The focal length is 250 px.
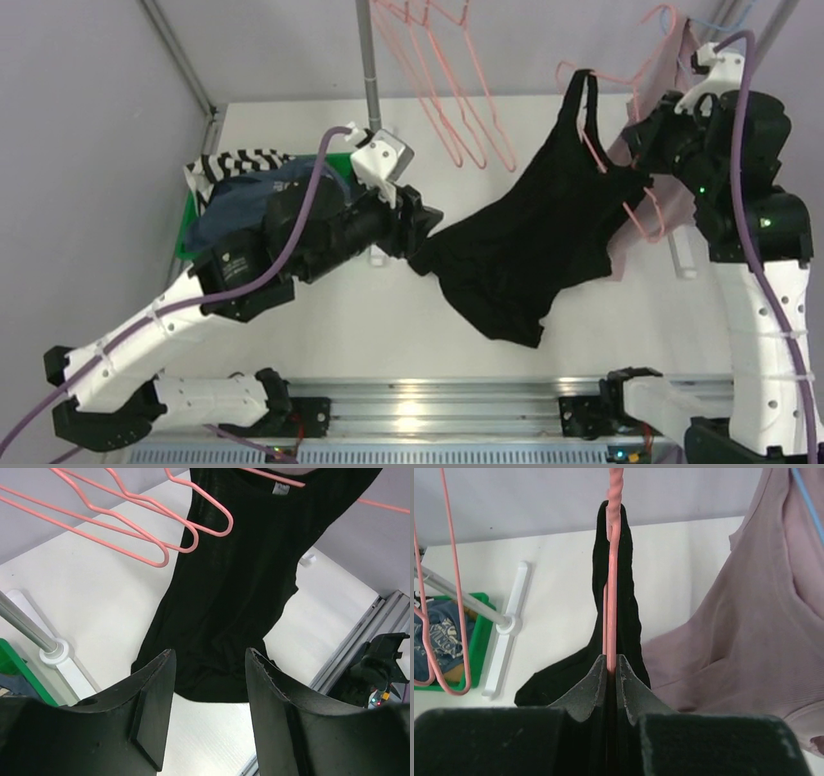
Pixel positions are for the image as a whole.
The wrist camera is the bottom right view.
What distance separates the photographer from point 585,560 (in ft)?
2.211

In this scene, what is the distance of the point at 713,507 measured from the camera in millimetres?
615

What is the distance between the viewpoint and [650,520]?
670 mm

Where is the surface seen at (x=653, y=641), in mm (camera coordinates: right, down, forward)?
(75, 37, 538)

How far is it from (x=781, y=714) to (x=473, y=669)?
61.0cm

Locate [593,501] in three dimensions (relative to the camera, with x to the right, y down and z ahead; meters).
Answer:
(-0.063, -0.306, 0.624)

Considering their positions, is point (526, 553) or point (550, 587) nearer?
point (550, 587)

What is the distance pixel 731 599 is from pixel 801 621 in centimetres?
17.5

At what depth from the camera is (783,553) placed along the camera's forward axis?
0.232m

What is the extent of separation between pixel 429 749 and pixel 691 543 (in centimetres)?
66.2

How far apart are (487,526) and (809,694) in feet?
2.765

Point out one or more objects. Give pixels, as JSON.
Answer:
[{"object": "black cloth", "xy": [625, 609]}]

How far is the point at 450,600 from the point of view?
0.634m

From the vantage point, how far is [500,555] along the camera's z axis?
29.64 inches

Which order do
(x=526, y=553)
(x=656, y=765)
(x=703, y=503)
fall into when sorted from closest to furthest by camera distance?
(x=656, y=765), (x=703, y=503), (x=526, y=553)

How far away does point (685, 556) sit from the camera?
61.2 centimetres

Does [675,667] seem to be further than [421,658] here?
No

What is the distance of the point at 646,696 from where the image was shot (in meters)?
0.085
